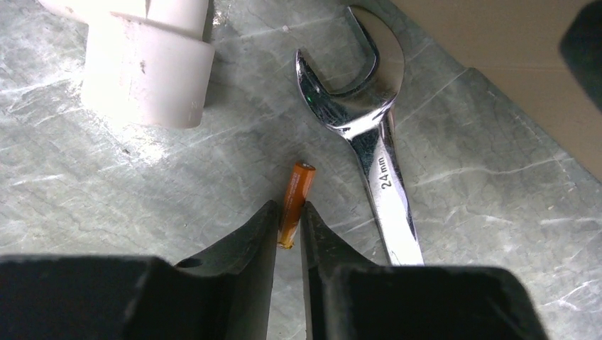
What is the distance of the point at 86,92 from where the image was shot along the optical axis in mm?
91

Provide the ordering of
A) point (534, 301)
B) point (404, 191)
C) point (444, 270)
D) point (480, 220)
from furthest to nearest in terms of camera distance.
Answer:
point (534, 301) → point (480, 220) → point (404, 191) → point (444, 270)

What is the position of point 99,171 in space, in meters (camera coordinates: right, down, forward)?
(-0.086, 0.000, 0.130)

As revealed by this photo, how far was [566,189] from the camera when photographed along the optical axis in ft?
0.62

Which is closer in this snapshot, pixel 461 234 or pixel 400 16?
pixel 400 16

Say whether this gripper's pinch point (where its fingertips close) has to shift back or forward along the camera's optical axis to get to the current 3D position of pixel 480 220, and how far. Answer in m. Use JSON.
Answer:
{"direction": "forward", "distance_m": 0.035}

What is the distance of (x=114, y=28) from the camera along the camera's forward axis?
85 millimetres

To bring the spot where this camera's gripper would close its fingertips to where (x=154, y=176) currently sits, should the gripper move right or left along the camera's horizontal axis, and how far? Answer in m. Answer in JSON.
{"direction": "left", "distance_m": 0.059}

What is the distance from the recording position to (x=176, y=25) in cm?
9.1

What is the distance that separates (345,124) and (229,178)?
0.192 feet

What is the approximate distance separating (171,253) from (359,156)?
103 millimetres

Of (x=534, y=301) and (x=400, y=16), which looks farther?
(x=534, y=301)

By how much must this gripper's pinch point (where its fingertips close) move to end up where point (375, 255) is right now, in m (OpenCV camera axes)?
(0.050, 0.031, 0.027)

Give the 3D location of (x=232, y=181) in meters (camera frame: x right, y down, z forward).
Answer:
(-0.032, 0.005, 0.144)

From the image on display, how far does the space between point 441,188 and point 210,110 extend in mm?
128

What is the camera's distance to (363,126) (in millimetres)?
137

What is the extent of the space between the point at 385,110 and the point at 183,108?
0.09 metres

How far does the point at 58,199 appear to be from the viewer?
130 millimetres

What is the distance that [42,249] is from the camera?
137mm

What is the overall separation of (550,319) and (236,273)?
0.932 feet

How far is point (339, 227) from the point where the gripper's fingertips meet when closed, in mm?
34

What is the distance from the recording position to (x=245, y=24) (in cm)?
12.2

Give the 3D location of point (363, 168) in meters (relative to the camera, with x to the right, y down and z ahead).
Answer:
(0.031, -0.001, 0.150)

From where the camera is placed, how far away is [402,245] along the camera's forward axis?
0.17 m

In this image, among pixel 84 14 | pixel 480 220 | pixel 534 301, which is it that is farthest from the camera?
pixel 534 301

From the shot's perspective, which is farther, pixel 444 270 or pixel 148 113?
pixel 148 113

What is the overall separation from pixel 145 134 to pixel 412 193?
135mm
